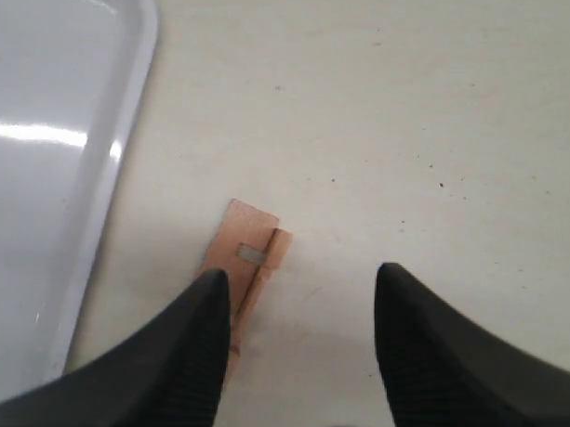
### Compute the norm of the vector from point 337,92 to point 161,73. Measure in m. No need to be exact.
0.09 m

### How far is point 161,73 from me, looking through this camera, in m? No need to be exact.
0.22 m

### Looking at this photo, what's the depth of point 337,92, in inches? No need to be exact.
9 in

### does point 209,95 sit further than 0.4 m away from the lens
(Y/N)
N

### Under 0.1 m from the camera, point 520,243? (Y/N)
N

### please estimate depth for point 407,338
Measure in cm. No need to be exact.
9 cm

